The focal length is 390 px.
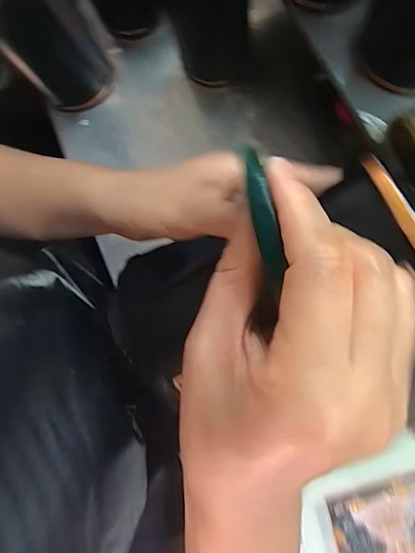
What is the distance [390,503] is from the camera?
0.368m

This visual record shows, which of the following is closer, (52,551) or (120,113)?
(52,551)

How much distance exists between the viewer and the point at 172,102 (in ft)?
1.408

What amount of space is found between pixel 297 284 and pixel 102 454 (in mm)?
206

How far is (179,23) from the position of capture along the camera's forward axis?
1.319ft

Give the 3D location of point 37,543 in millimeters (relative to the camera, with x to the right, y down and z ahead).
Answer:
(-76, 116, 230)

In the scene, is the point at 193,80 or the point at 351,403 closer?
the point at 351,403

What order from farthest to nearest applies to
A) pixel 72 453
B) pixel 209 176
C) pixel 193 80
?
pixel 193 80, pixel 72 453, pixel 209 176

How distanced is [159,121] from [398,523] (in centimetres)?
44.6

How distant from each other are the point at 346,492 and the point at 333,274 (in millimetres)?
326

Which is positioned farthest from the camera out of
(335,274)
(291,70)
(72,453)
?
(291,70)

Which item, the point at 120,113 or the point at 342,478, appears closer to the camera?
the point at 342,478

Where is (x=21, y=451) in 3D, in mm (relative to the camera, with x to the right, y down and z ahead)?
(-89, 79, 234)

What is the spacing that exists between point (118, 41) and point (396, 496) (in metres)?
0.546

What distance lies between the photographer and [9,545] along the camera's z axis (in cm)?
22.0

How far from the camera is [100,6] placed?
0.431 m

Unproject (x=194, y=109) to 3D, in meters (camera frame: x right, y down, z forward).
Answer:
(-0.015, -0.199, 0.423)

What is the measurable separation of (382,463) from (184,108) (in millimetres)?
400

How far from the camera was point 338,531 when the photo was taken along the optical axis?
372 millimetres

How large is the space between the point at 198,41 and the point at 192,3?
0.044m

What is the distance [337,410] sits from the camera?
11.2cm

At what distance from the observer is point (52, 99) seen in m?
0.415

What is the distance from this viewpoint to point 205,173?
0.224 metres
